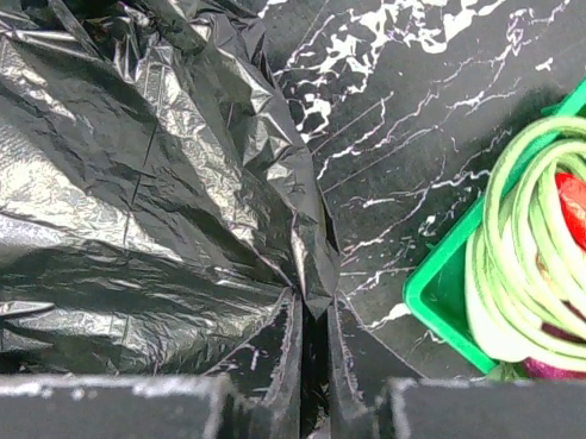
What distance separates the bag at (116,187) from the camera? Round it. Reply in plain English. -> Along the camera's viewing axis, the bag at (116,187) is 6in out.
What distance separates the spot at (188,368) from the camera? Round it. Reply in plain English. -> Along the camera's viewing axis, the spot at (188,368) is 6in out.
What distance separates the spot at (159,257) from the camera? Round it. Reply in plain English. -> Along the camera's viewing axis, the spot at (159,257) is 6in out.
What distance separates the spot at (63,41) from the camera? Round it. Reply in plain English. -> Along the camera's viewing axis, the spot at (63,41) is 6in out.
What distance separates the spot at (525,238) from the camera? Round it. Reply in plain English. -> Along the camera's viewing axis, the spot at (525,238) is 13in out.
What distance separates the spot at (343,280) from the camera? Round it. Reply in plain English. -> Along the camera's viewing axis, the spot at (343,280) is 16in out.
